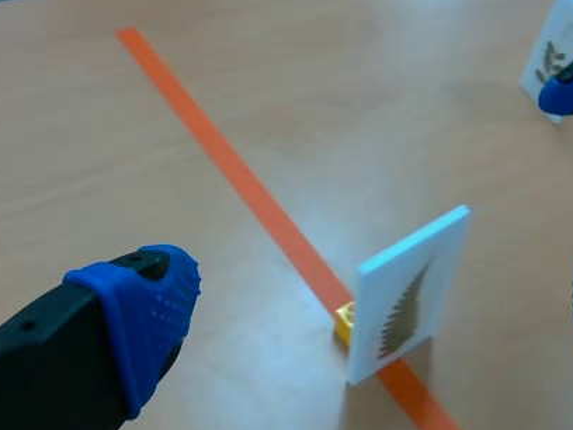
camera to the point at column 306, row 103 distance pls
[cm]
46

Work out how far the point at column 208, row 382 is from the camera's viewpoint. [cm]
30

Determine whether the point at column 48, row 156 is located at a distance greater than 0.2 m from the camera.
yes

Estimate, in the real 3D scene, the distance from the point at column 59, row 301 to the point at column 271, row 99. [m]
0.39

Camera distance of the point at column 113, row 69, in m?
0.48

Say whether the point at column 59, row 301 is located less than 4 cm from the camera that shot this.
no

